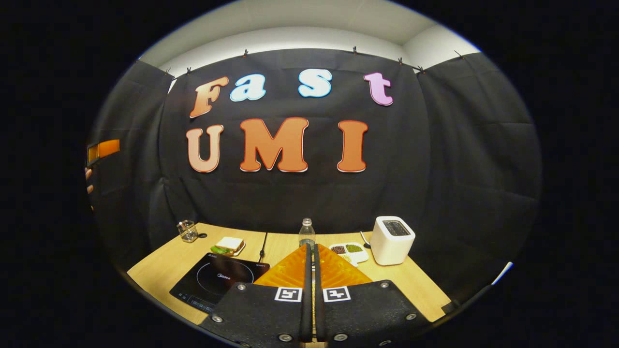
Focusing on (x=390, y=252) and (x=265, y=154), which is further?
(x=265, y=154)

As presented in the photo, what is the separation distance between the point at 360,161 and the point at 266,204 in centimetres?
54.7

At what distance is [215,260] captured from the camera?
0.375 metres

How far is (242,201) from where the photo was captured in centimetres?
77.5

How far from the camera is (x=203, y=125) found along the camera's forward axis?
734 mm

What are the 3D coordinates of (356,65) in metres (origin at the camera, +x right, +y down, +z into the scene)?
(0.289, -0.793, 0.690)

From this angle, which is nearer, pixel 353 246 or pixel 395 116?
pixel 353 246

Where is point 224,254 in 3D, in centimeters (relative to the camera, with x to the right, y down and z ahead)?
(-31.4, 31.9, 43.3)

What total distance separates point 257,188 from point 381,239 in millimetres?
629

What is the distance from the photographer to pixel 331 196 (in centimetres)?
77.4

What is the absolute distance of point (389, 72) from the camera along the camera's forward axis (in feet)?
2.287

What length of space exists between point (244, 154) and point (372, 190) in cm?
70.8

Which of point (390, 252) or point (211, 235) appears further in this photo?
point (211, 235)

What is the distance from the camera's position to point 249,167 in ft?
2.461

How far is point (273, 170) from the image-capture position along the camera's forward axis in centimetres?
75.4

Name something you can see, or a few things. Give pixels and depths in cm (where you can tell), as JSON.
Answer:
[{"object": "white toaster", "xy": [392, 239], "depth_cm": 40.5}, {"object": "sandwich", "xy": [228, 244], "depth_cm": 48.9}, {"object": "wooden table", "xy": [159, 270]}, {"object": "small glass jar", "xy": [187, 231]}, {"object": "induction cooktop", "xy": [217, 282]}, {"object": "clear bottle", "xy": [306, 233]}]

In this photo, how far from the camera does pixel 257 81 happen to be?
711 millimetres

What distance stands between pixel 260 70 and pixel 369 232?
123.2cm
